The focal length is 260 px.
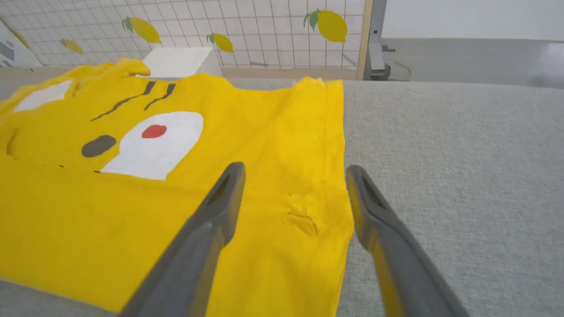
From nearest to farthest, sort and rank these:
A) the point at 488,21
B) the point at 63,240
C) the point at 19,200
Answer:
1. the point at 63,240
2. the point at 19,200
3. the point at 488,21

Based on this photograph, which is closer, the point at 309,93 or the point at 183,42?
the point at 309,93

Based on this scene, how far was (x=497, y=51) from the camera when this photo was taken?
79.1 cm

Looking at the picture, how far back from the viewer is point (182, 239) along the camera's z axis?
7.2 cm

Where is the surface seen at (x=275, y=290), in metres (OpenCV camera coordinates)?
(-0.003, 0.070, 0.141)

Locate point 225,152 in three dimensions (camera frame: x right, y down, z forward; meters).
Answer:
(-0.048, -0.005, 0.225)

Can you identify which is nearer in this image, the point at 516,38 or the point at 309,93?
the point at 309,93

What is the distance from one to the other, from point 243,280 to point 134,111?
0.229 meters

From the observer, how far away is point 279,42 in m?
0.757

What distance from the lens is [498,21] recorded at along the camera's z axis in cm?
72.9

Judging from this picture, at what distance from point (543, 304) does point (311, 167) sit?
0.153m

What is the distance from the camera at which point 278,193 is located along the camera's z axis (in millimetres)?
185

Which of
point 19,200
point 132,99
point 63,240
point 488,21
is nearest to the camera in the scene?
point 63,240

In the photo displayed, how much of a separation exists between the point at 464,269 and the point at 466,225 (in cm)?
3.0

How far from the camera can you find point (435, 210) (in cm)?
17.4

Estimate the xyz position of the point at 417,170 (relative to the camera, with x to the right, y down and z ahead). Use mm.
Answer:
(103, 9, 197)

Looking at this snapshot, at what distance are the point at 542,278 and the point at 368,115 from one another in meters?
0.165

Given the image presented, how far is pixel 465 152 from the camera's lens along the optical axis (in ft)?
0.670

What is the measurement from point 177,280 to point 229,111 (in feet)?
0.703

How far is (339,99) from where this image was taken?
24.8 cm

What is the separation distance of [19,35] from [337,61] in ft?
3.874

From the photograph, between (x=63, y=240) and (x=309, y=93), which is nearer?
(x=63, y=240)

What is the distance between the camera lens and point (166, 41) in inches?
32.82
